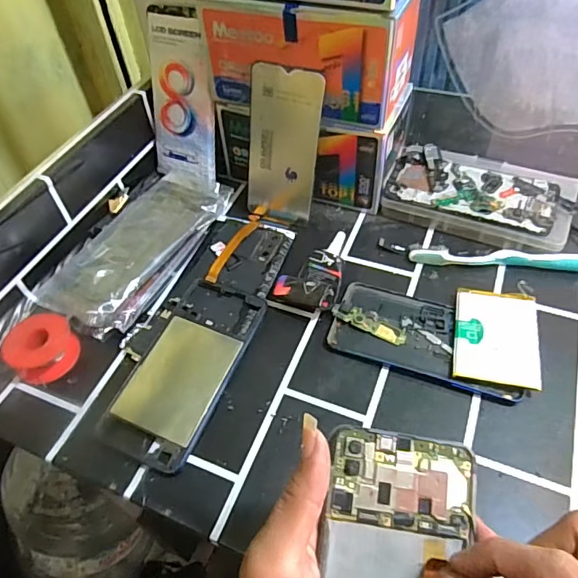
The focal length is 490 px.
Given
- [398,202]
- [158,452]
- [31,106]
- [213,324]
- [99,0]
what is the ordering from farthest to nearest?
[31,106]
[99,0]
[398,202]
[213,324]
[158,452]

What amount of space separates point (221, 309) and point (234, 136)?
19.5 centimetres

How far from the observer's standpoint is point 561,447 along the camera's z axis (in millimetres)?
351

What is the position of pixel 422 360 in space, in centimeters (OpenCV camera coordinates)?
(10.7, 5.7, 39.6)

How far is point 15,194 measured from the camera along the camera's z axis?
41.3 cm

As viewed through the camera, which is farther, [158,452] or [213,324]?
[213,324]

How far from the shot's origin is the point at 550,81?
44.6 centimetres

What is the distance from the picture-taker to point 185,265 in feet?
1.535

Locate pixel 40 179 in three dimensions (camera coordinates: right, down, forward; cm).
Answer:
(-22.2, -9.7, 43.0)

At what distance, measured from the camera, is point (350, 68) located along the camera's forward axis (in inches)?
16.01

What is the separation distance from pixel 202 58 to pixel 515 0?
284mm

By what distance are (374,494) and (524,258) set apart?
0.971ft

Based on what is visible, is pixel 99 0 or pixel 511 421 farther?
pixel 99 0

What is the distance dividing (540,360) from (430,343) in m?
0.081

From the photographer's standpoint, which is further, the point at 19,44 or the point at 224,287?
the point at 19,44

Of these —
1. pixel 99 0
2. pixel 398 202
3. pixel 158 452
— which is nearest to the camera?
pixel 158 452

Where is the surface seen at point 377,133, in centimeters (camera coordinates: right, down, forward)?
(8.0, -14.0, 44.2)

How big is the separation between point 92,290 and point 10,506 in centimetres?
59.3

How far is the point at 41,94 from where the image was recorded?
2.854 feet

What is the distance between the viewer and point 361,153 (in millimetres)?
462

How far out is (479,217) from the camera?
1.513 feet

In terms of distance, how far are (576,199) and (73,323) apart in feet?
1.580

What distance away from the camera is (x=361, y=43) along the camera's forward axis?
15.29 inches
